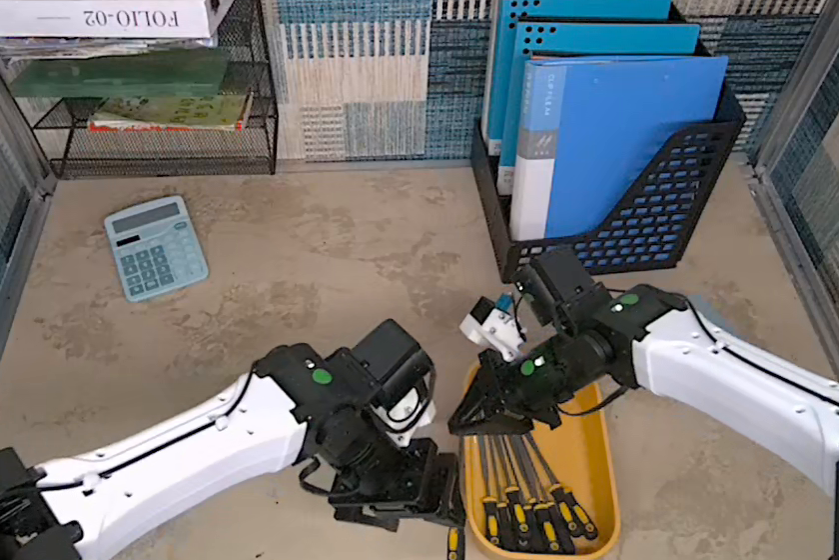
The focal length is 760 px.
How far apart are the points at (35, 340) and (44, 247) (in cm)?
16.2
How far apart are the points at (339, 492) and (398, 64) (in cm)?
65.6
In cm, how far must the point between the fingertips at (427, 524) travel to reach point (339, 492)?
10.9
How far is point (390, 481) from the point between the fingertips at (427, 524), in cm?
11.2
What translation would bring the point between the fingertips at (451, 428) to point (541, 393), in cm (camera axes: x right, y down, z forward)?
7.9, -5.5, -8.2
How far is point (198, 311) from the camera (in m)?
1.062
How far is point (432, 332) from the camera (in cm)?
103.1
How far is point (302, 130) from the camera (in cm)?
121.3
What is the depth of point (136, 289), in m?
1.068
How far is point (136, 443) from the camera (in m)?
0.494
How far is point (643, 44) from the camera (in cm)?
97.8
